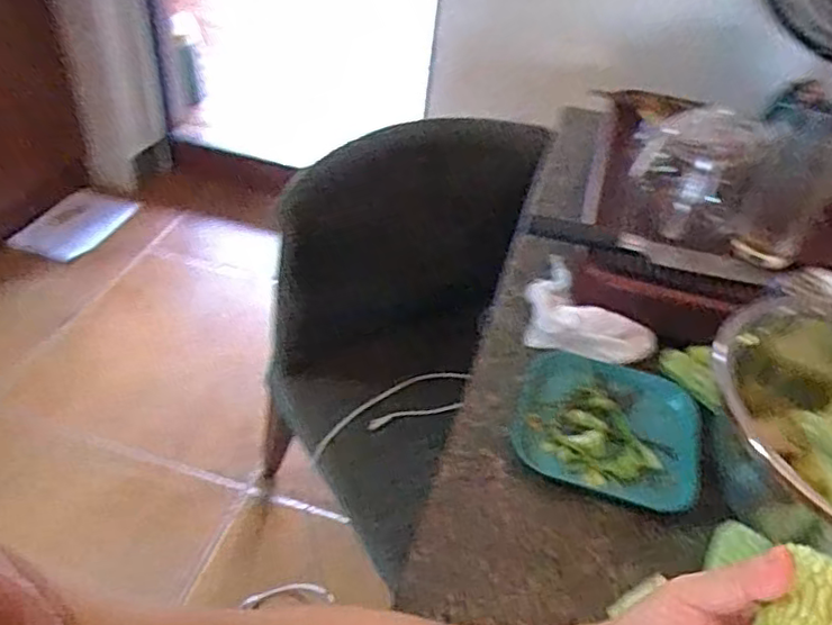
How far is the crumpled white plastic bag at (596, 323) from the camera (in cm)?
68.7
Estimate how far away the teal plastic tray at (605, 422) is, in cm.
58.9
